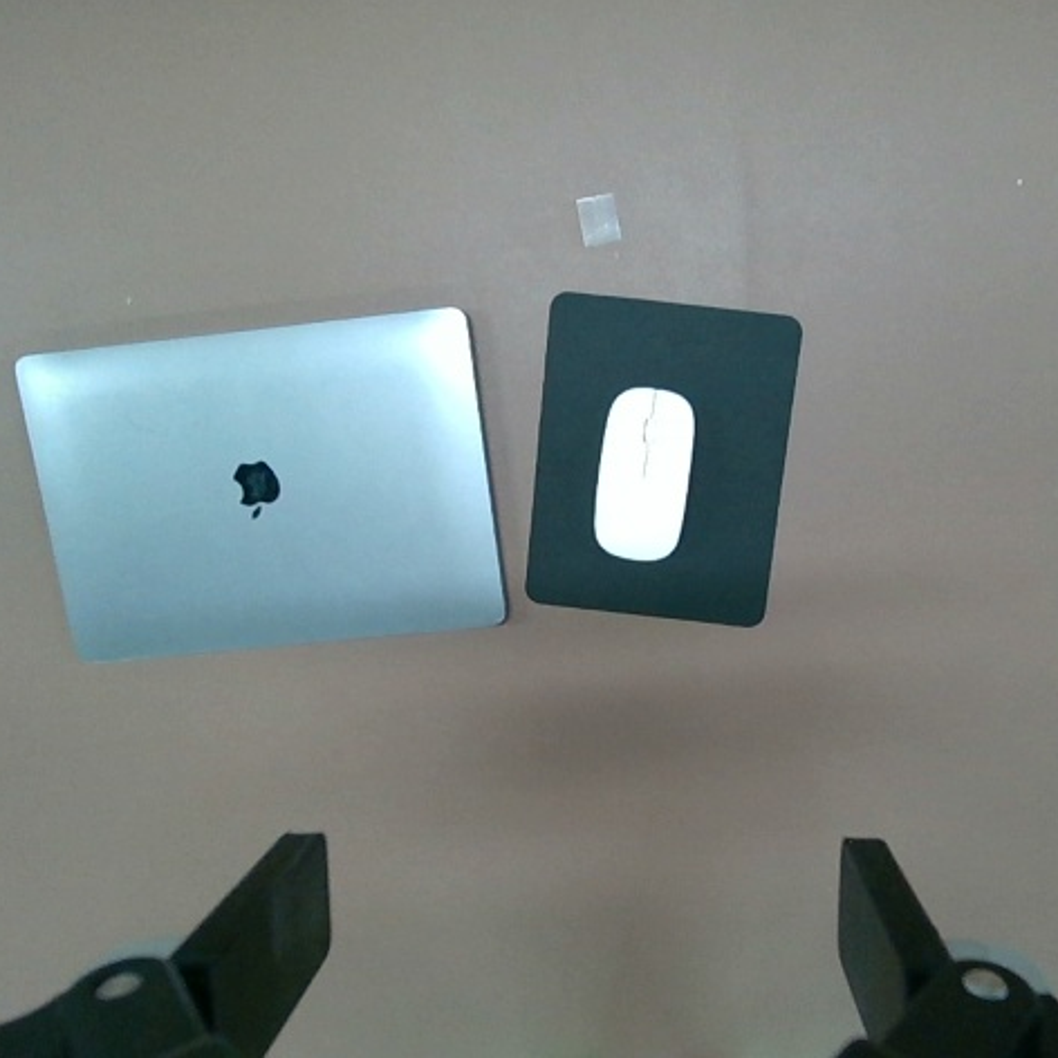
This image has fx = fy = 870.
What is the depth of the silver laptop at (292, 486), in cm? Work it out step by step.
Actual span ≈ 30.2 cm
Opposite edges: (48, 514), (487, 464)
Span in pixels = √((487 - 48)² + (514 - 464)²) = 442 px
Depth = focal length × actual span / span in pixels = 870 × 30.2 / 442 = 59.4 cm
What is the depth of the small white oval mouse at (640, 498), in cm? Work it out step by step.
Actual span ≈ 11.1 cm
Opposite edges: (633, 558), (655, 389)
Span in pixels = √((655 - 633)² + (558 - 389)²) = 170 px
Depth = focal length × actual span / span in pixels = 870 × 11.1 / 170 = 56.8 cm
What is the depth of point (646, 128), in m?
0.537
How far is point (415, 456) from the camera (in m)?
0.565
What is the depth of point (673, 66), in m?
0.530
